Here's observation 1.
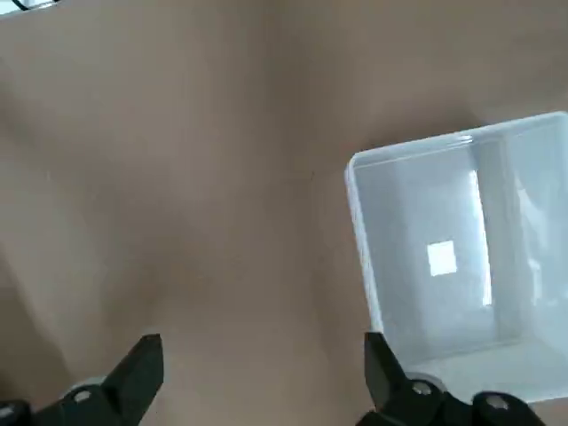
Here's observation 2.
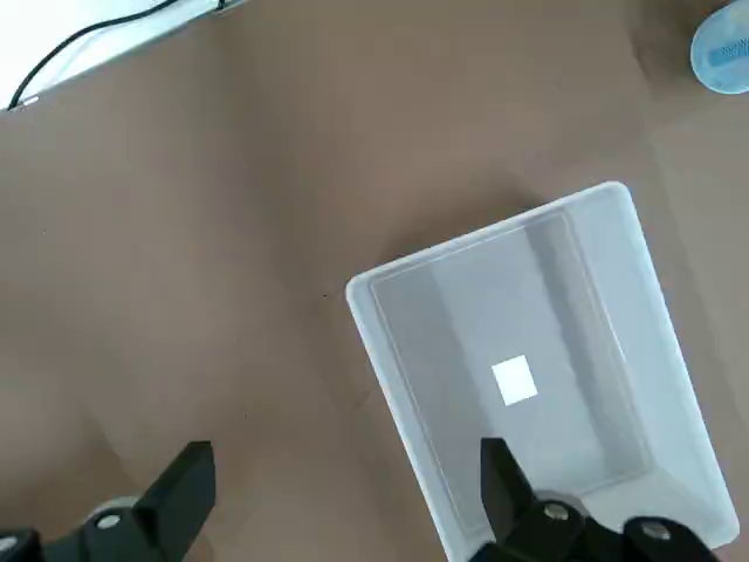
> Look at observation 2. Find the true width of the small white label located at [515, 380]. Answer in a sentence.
The span of the small white label located at [515, 380] from edge to edge is 0.036 meters.
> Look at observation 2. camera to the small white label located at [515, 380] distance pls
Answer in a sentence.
The range from the camera to the small white label located at [515, 380] is 0.470 meters.
